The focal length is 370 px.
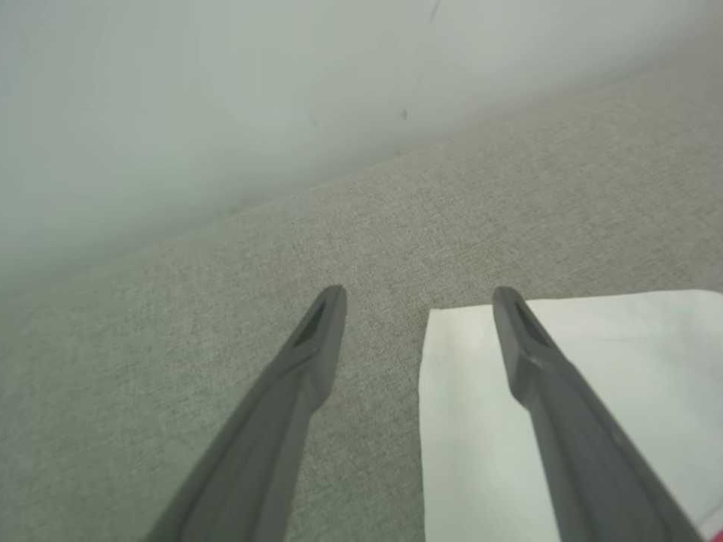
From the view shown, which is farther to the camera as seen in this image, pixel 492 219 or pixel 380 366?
pixel 492 219

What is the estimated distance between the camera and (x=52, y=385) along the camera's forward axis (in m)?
0.159

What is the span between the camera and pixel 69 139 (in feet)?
0.918

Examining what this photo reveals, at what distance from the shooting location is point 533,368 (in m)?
0.077

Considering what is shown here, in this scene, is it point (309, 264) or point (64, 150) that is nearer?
point (309, 264)

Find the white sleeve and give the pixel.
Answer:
(639,376)

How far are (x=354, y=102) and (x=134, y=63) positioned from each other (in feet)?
0.552

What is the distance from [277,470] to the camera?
2.59 inches

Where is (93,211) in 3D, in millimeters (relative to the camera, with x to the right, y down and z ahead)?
(-221, -49, 325)

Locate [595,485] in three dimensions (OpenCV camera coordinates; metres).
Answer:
(0.039, 0.036, 0.055)

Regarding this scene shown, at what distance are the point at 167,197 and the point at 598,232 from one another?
33.8 centimetres

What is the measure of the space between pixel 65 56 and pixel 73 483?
0.249 metres

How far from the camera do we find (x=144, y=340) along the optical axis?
0.166 m

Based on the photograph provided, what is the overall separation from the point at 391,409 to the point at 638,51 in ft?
1.710

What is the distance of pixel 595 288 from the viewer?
158 mm

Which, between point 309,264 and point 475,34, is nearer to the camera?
point 309,264

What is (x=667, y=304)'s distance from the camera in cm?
14.8

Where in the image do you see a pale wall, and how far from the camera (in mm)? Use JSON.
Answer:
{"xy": [113, 113], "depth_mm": 278}

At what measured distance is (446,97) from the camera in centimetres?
36.7
